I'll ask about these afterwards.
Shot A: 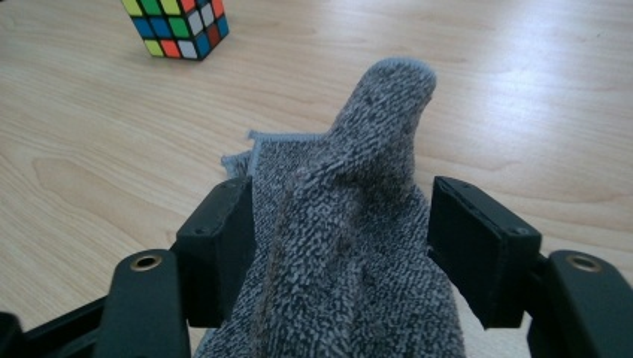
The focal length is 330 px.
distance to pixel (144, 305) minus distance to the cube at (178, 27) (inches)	-8.2
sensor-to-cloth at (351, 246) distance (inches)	4.9
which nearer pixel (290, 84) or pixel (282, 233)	pixel (282, 233)
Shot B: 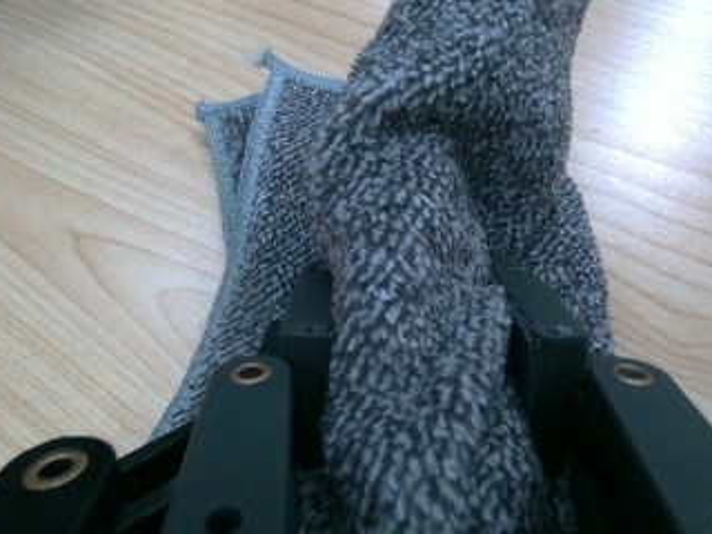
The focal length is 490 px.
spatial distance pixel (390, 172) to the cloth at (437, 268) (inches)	0.7
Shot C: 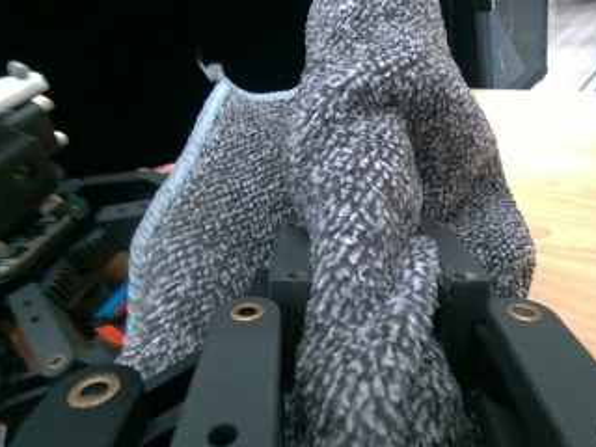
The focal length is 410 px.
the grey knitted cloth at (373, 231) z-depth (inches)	2.9
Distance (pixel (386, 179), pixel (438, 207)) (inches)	1.2
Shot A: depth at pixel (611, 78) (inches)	9.0
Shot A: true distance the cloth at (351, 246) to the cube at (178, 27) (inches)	9.3
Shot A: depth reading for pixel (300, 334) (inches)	3.8
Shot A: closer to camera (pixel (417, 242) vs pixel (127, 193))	pixel (417, 242)
